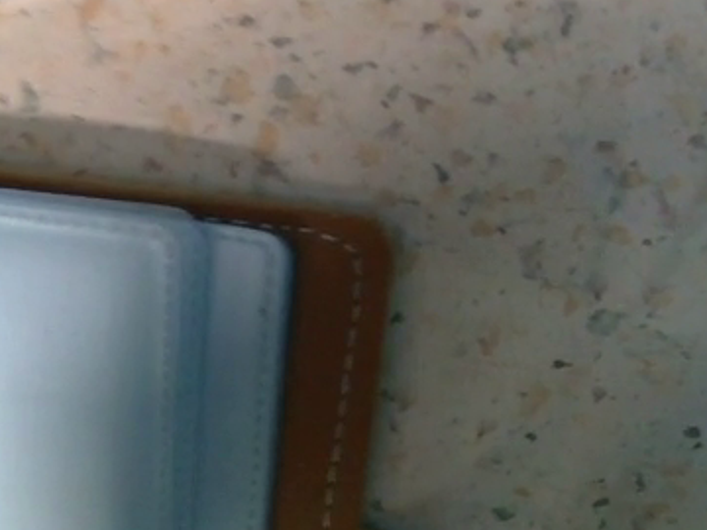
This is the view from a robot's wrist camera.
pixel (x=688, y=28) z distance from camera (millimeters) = 84
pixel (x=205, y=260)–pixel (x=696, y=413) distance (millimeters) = 60
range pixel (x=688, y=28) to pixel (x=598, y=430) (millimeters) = 46
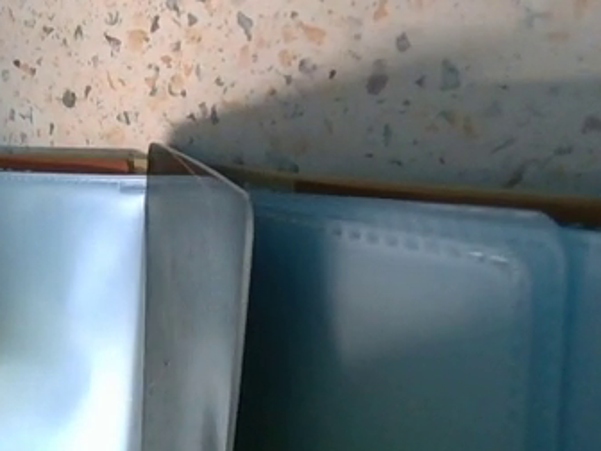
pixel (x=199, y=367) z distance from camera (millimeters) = 99
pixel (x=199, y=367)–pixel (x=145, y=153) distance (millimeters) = 42
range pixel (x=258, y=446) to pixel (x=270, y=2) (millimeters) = 63
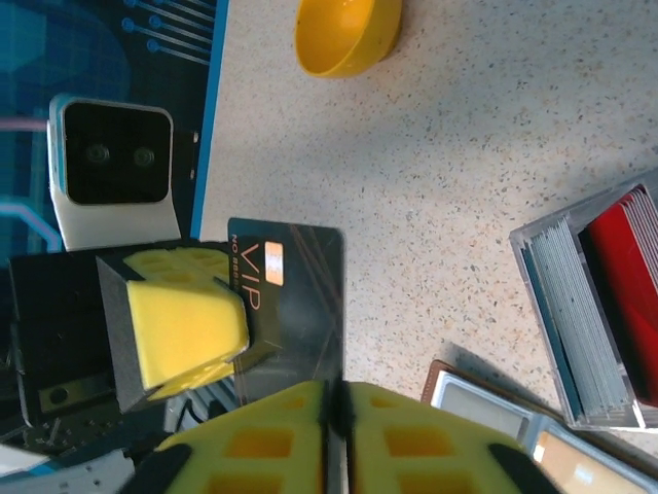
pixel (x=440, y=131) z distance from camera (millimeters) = 315
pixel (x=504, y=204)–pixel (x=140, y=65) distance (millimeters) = 647
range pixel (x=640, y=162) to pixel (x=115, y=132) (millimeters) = 259
